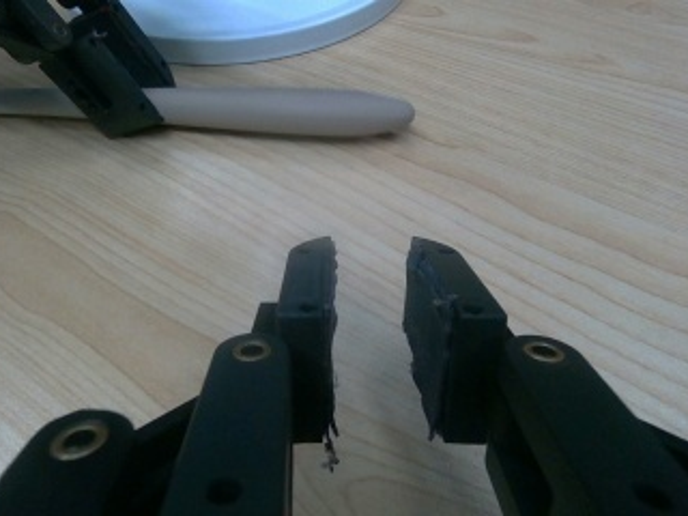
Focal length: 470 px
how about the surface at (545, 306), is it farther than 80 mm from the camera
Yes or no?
yes
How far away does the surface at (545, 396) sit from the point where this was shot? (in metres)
about 0.062 m
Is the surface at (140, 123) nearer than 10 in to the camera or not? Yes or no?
yes
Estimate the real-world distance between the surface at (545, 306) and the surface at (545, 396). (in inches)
about 3.7 in
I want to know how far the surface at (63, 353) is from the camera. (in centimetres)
about 13.7 cm
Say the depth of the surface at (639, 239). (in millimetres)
about 165 mm
